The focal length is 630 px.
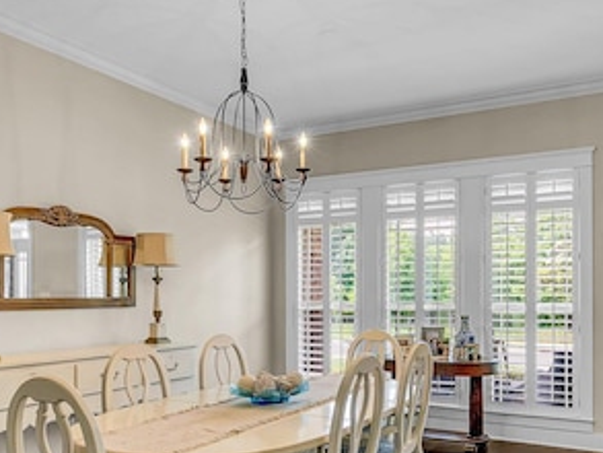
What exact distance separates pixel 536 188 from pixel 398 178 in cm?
122

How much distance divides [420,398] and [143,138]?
3.13 meters

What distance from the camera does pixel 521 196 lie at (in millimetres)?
5255

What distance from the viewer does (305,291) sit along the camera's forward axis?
6212 millimetres

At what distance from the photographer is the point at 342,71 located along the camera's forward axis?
4.88 m

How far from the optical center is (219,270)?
5.76m

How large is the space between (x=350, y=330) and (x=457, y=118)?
7.03 feet

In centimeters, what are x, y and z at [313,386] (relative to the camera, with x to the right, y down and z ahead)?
(7, 90, 349)

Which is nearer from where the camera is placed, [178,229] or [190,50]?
[190,50]

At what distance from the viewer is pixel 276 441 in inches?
88.2

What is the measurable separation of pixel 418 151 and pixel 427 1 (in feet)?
7.10

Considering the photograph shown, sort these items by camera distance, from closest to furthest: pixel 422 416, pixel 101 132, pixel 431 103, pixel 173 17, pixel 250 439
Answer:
pixel 250 439 → pixel 422 416 → pixel 173 17 → pixel 101 132 → pixel 431 103

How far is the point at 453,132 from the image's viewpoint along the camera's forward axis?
564cm

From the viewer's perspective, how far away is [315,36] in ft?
13.9

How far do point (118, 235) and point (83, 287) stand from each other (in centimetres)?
51

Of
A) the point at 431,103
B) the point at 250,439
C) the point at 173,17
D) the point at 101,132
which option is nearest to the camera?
the point at 250,439

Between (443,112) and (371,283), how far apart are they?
5.41 feet

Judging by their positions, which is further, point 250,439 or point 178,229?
point 178,229

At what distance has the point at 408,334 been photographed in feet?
18.4

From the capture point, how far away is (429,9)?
12.6ft

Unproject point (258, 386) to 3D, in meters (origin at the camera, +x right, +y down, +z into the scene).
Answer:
(-0.20, 0.76, 2.96)

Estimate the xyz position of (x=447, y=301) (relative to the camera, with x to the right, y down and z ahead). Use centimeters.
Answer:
(129, 67, 548)

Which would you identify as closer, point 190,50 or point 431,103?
point 190,50
